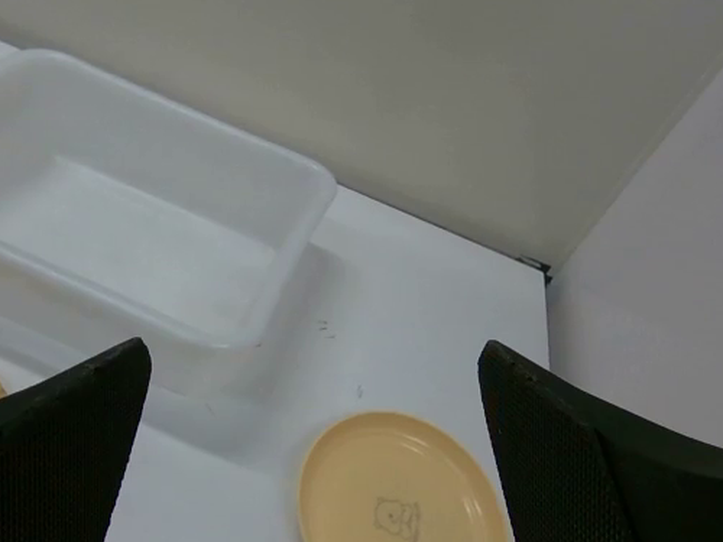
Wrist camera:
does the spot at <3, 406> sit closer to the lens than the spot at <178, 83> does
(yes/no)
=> Yes.
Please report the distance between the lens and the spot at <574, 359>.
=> Roughly 754 mm.
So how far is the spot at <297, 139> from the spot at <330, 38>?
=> Roughly 167 mm.
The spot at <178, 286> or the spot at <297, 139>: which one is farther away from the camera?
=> The spot at <297, 139>.
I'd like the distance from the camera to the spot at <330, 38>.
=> Roughly 769 mm.
